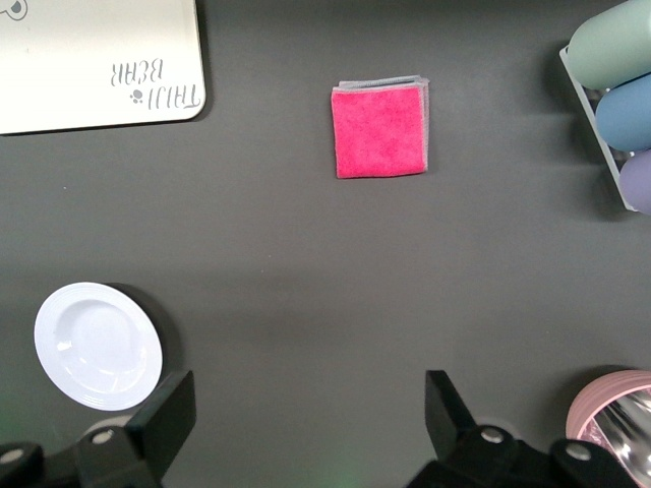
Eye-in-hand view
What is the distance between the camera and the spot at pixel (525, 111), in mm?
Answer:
493 mm
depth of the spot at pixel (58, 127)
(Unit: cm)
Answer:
58.8 cm
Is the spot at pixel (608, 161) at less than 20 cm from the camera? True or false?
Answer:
False
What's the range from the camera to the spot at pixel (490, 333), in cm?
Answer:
55.9 cm
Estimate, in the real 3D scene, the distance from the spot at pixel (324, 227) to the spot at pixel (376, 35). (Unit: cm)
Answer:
26.0 cm
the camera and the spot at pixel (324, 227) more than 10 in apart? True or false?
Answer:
True
